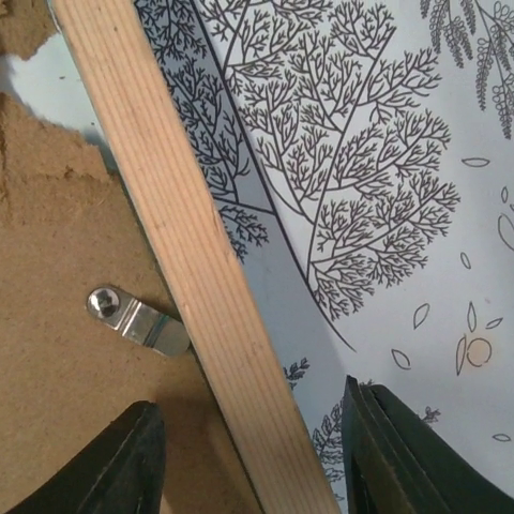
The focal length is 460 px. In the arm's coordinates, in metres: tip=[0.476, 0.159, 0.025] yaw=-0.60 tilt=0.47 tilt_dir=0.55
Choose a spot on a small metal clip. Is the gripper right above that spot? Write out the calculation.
Small metal clip: pixel (144, 326)
Going straight down, the gripper lands at: (251, 424)
Gap right in the image ≈ -0.021 m
Gap up in the image ≈ 0.021 m
Image right, in the arm's axes = (cos(yaw), sin(yaw)) = (cos(-0.60), sin(-0.60)) = (0.825, -0.565)
Image up, in the arm's axes = (-sin(yaw), cos(yaw)) = (0.565, 0.825)
Move = gap right × image right + gap up × image up = -0.021 × (0.825, -0.565) + 0.021 × (0.565, 0.825) = (-0.005, 0.029) m
Target = tip + move = (0.476, 0.159) + (-0.005, 0.029) = (0.471, 0.188) m
Distance to move = √((-0.005)² + 0.029²) = 0.029 m
Lined up (within 0.02 m)? 0.029 ≥ 0.02, so no
